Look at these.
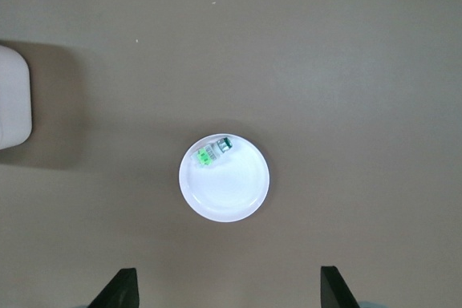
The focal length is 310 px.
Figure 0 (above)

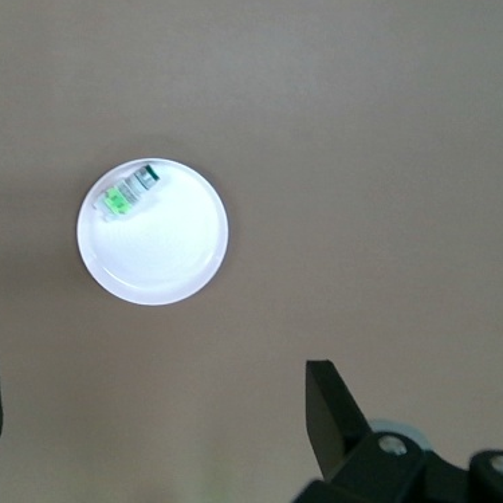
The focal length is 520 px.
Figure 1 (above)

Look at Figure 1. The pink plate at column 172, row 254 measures 187 mm across.
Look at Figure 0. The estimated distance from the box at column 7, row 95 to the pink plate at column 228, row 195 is 452 mm.
